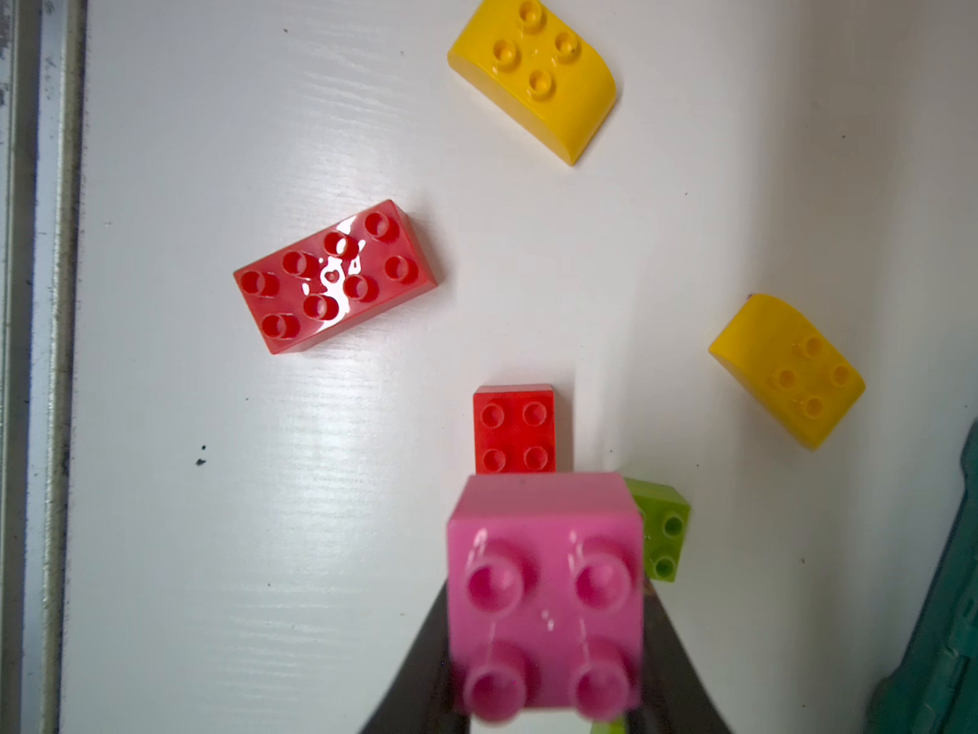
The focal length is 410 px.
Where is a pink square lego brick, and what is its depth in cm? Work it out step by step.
Position in the image: (543, 533)
Opposite edges: (448, 598), (641, 596)
Apparent size = sqrt((641 - 448)^2 + (598 - 596)^2) = 193 px
Actual size: about 3.2 cm
Depth = focal length * actual size / apparent size = 410 * 3.2 / 193 = 6.8 cm
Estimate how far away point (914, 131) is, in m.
0.183
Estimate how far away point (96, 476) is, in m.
0.167
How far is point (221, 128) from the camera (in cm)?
16.1
